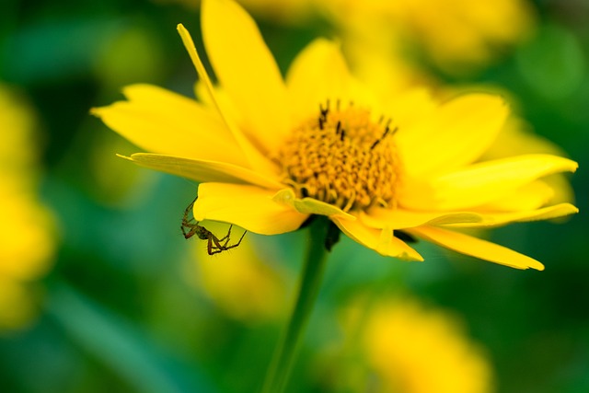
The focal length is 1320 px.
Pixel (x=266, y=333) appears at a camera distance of 24.0 cm.
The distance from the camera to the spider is 17.2 cm.
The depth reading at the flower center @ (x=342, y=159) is 17.4 cm.
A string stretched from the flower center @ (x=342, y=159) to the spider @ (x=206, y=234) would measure 2.0 cm.
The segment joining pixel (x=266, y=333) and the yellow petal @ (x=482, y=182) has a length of 7.9 cm.
